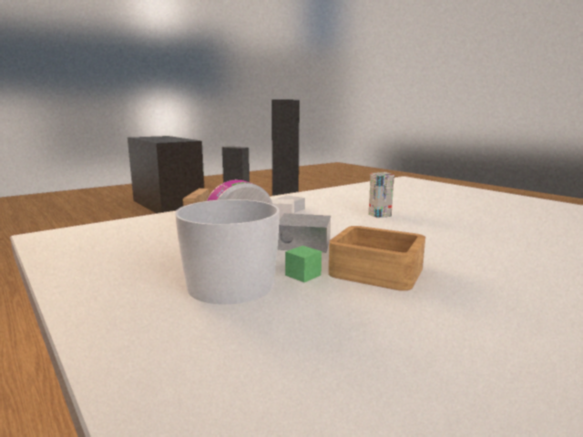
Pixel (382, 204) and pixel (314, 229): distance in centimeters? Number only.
20.5
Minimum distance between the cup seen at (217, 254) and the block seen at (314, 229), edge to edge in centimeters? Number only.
6.8
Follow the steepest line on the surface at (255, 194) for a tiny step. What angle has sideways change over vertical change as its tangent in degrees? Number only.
1
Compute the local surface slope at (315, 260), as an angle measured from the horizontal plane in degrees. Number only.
90
